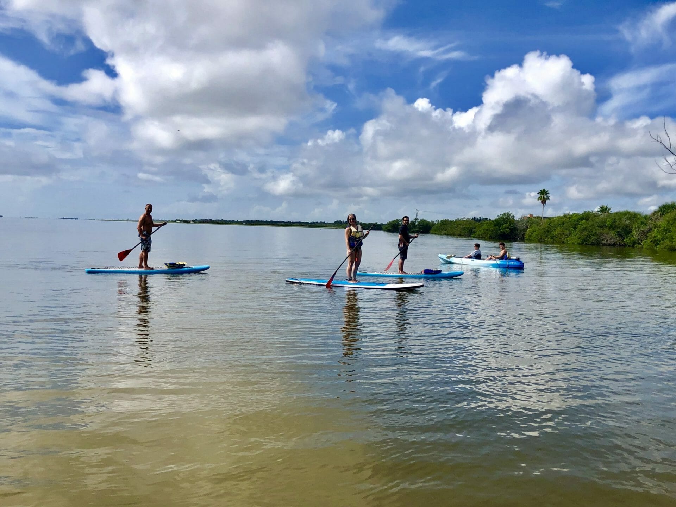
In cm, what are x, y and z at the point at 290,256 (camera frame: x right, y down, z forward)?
(-361, 25, 3747)

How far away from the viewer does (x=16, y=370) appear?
7.35 m

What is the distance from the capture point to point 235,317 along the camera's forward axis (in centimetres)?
1227

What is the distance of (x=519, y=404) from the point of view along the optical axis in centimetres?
652

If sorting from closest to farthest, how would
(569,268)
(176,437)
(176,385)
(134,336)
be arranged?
(176,437) → (176,385) → (134,336) → (569,268)

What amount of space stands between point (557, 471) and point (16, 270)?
2271cm

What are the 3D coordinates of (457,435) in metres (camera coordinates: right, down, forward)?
(1.33, 2.02, 5.50)

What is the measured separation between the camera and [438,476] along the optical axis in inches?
184

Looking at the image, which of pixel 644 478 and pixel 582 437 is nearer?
pixel 644 478

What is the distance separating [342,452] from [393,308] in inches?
365

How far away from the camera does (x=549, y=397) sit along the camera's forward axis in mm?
6852

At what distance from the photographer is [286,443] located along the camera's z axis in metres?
5.22

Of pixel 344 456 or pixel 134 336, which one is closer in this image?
pixel 344 456

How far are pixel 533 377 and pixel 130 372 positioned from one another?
617 cm

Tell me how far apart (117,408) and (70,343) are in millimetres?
3835

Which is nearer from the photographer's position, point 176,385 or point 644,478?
point 644,478

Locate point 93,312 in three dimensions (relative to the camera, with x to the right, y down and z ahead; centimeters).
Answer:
(-607, 146, 1230)

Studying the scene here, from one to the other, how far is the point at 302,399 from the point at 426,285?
14.5 m

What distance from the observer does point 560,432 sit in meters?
5.65

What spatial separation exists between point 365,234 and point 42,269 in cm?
1487

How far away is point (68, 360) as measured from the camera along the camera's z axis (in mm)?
7926

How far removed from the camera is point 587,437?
5.55 m

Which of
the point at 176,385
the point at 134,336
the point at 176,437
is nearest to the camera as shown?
the point at 176,437
